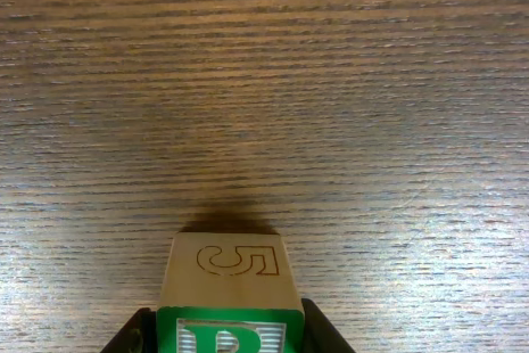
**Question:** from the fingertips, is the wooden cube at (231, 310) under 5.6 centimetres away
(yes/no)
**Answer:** yes

